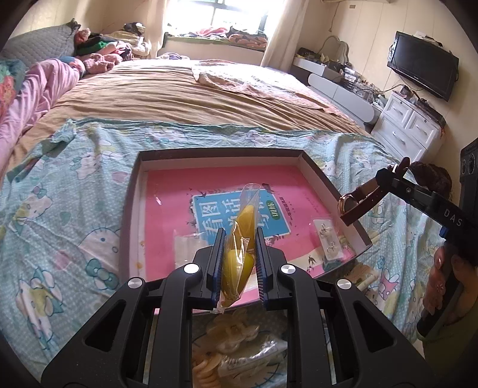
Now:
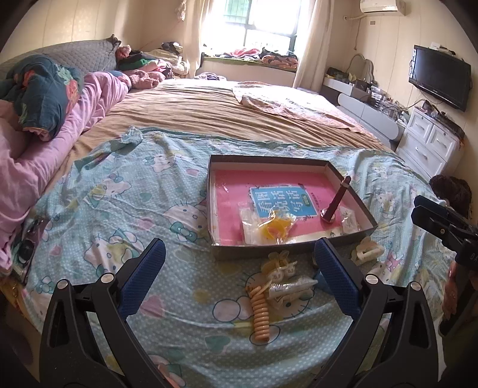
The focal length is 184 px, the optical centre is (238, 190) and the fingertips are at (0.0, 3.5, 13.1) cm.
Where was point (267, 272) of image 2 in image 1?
[216, 338]
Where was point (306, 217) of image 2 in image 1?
[273, 238]
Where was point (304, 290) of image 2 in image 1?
[271, 359]
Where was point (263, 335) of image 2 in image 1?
out of view
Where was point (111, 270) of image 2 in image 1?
[38, 325]
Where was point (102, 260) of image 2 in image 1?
[28, 311]
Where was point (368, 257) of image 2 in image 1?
[361, 290]
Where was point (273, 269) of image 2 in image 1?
[223, 337]
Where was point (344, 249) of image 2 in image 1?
[328, 280]
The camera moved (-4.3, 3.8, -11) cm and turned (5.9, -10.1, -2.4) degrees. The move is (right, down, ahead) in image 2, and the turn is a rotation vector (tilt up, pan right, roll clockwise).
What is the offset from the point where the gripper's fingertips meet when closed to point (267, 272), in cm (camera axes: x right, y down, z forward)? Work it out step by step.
In image 1: (216, 338)
Lens distortion: too large to triangulate
Depth by eye ≈ 22.5 cm
Right of the camera ≈ 3.8 cm
Down from the camera ≈ 10.8 cm
Offset = (right, down, depth) − fingertips = (3.8, 10.8, 22.5) − (0.0, 3.5, 13.1) = (3.8, 7.3, 9.4) cm
Between the fingers? no
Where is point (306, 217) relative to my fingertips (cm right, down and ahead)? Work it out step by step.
In image 1: (273, 238)
Lens distortion: small
With the camera's turn undone = (273, 238) rotated by (-5.9, 10.1, 2.4) degrees = (307, 264)
Disparity in y = 264 − 217 = 47 px
Pixels from centre = 264 − 190 = 74 px
Depth = (focal length × move down − pixels from centre × move ahead) ÷ disparity = (184 × 3.8 − 74 × (-11)) ÷ 47 = (699.2 − (-814)) ÷ 47 = 1513.2 ÷ 47 = 32.2 cm
Right of the camera ≈ 12.5 cm
Down from the camera ≈ 4.9 cm
Offset = (right, down, depth) − fingertips = (12.5, 4.9, 32.2) − (0.0, 3.5, 13.1) = (12.5, 1.4, 19.1) cm
Between the fingers? no
